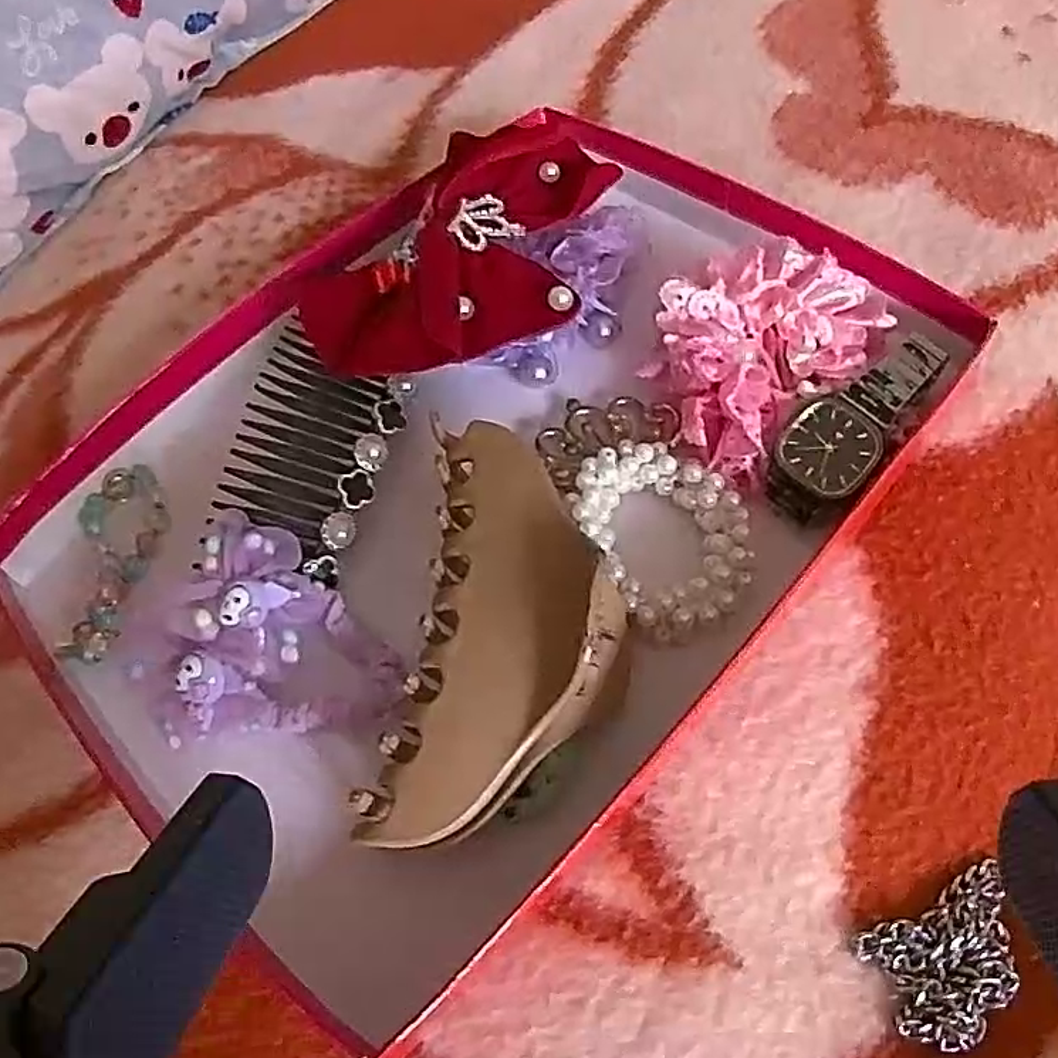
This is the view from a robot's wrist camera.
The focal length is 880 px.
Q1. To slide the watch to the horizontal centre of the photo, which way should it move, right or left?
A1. Left.

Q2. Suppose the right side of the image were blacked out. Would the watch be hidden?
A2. Yes.

